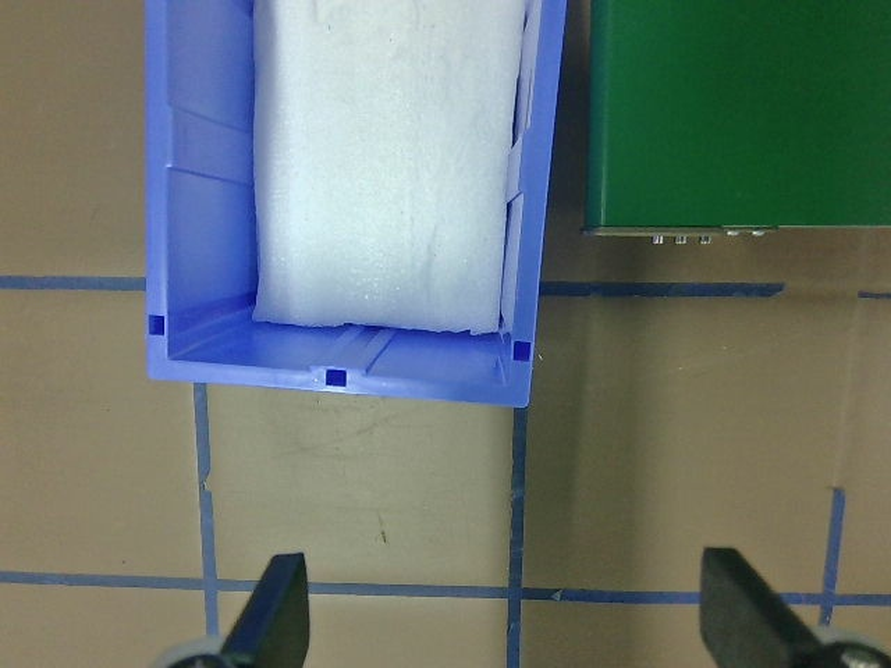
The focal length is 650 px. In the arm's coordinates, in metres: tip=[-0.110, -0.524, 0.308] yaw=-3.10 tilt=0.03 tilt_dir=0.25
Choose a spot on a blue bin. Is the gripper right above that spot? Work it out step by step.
Blue bin: pixel (196, 209)
Going straight down, the gripper lands at: (485, 407)
Offset right in the picture ~ -0.157 m
Offset up in the picture ~ 0.107 m
Picture right, in the arm's axes = (cos(yaw), sin(yaw)) = (cos(-3.10), sin(-3.10)) = (-0.999, -0.042)
Picture up, in the arm's axes = (-sin(yaw), cos(yaw)) = (0.042, -0.999)
Move = offset right * picture right + offset up * picture up = -0.157 * (-0.999, -0.042) + 0.107 * (0.042, -0.999) = (0.161, -0.100) m
New position = tip + move = (-0.110, -0.524) + (0.161, -0.100) = (0.051, -0.624) m
Length of the move = sqrt(0.161**2 + (-0.100)**2) = 0.190 m
Lined up (within 0.02 m)? 0.190 >= 0.02, so no
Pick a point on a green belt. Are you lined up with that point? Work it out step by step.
Green belt: pixel (738, 113)
Going straight down, the gripper lands at: (485, 407)
Offset right in the picture ~ 0.150 m
Offset up in the picture ~ 0.156 m
Picture right, in the arm's axes = (cos(yaw), sin(yaw)) = (cos(-3.10), sin(-3.10)) = (-0.999, -0.042)
Picture up, in the arm's axes = (-sin(yaw), cos(yaw)) = (0.042, -0.999)
Move = offset right * picture right + offset up * picture up = 0.150 * (-0.999, -0.042) + 0.156 * (0.042, -0.999) = (-0.143, -0.162) m
New position = tip + move = (-0.110, -0.524) + (-0.143, -0.162) = (-0.253, -0.686) m
Length of the move = sqrt((-0.143)**2 + (-0.162)**2) = 0.216 m
Lined up (within 0.02 m)? 0.216 >= 0.02, so no
